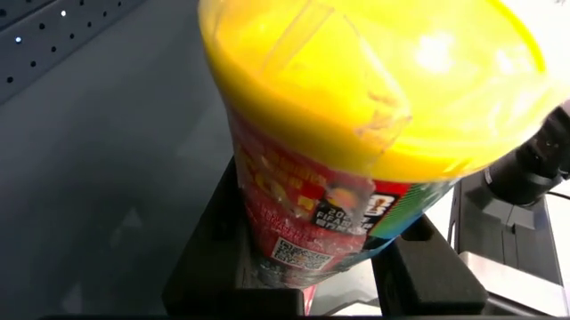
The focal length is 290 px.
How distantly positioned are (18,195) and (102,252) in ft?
0.264

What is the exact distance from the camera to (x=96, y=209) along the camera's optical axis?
0.224 metres

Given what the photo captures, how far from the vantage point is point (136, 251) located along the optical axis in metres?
0.214

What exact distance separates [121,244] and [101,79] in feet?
0.579

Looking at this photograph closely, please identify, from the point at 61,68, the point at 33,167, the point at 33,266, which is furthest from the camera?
the point at 61,68

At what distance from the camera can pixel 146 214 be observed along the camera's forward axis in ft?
0.749

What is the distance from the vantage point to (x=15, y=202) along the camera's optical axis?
21.6 centimetres

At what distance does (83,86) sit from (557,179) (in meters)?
0.628

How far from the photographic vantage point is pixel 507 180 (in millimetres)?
477

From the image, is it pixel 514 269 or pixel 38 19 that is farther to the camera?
pixel 514 269

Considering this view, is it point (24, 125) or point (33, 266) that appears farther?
point (24, 125)

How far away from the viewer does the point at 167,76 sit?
0.310m

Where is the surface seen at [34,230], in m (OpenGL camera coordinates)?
(-0.176, -0.045, -0.208)

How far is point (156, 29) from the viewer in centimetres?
35.0

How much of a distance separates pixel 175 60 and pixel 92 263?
22.3 cm

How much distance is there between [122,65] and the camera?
30.8 cm

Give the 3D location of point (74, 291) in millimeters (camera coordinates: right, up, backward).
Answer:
(-137, -82, -193)

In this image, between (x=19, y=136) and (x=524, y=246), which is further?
(x=524, y=246)

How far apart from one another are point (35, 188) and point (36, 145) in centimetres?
4.2

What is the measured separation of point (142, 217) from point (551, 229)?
0.610 m

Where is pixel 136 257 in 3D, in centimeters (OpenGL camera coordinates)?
(-10.5, -6.6, -21.2)

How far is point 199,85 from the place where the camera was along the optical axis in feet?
1.021

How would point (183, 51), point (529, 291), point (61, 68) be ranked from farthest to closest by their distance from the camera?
1. point (529, 291)
2. point (183, 51)
3. point (61, 68)
